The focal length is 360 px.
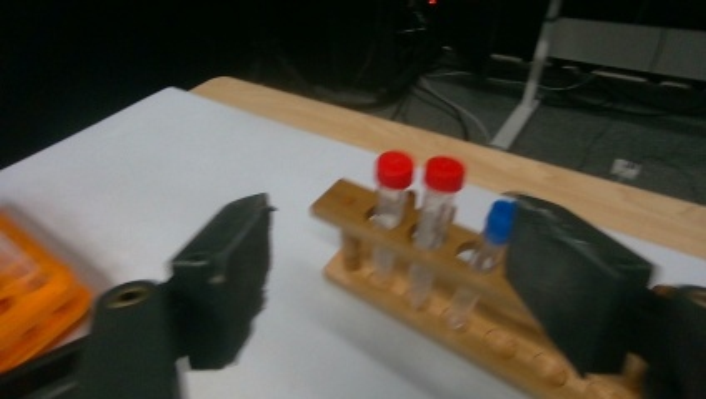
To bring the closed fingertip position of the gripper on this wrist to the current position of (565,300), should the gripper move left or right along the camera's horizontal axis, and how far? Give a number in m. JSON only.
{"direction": "right", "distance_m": 0.035}

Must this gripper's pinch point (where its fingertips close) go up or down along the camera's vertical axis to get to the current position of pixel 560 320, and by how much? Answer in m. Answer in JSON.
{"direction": "down", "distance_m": 0.019}

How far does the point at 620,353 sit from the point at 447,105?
1767 mm

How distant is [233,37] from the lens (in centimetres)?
148.5

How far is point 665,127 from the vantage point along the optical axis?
1.456 metres

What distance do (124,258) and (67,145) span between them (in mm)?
262

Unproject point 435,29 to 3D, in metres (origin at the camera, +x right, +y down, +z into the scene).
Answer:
(0.435, -0.892, 1.891)

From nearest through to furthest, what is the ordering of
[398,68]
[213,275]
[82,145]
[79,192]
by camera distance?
[213,275], [79,192], [82,145], [398,68]

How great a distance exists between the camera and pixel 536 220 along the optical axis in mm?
84

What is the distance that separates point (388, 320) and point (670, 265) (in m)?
0.225

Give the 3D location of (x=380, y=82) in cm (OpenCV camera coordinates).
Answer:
(12.8, -53.2, 164.9)

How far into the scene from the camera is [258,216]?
0.086 meters

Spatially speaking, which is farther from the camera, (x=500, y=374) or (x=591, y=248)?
(x=500, y=374)

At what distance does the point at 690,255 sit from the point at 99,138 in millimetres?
669

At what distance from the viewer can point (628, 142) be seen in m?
1.404

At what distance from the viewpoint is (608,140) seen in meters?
1.419

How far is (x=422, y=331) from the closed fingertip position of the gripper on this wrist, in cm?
16.4

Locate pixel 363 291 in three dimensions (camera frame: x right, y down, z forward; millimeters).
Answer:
(8, 69, 268)

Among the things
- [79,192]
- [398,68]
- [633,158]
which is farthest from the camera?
[398,68]

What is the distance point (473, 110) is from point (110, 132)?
1.508m

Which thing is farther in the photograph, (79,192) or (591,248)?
(79,192)

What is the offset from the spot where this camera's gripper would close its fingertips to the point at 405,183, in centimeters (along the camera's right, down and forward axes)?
(1.8, -1.4, 7.5)

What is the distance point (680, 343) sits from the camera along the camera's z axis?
5.7 cm

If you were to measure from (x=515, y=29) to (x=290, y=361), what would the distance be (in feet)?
6.852

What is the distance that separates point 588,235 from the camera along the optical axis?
7.3cm

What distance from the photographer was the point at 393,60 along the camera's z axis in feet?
5.293

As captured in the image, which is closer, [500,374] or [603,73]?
[500,374]
